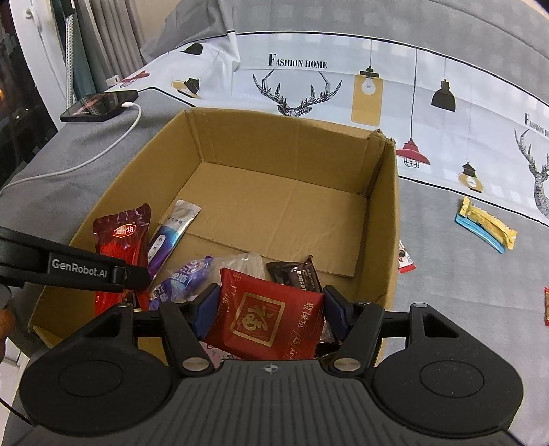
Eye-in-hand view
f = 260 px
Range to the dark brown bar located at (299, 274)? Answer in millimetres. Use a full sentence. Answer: Seen from the camera, the dark brown bar located at (299, 274) lies at a depth of 262 millimetres.
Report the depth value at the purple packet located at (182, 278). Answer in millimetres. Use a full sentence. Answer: The camera is separated from the purple packet located at (182, 278) by 261 millimetres.
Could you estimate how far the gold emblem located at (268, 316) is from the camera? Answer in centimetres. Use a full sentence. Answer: The gold emblem located at (268, 316) has a depth from the camera of 12.9 centimetres.
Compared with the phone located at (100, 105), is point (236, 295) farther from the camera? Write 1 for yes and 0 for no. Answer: 0
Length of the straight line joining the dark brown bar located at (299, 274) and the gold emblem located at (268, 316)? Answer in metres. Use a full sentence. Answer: As the crow flies, the dark brown bar located at (299, 274) to the gold emblem located at (268, 316) is 0.137 metres.
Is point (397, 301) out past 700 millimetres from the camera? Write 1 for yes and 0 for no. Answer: 0
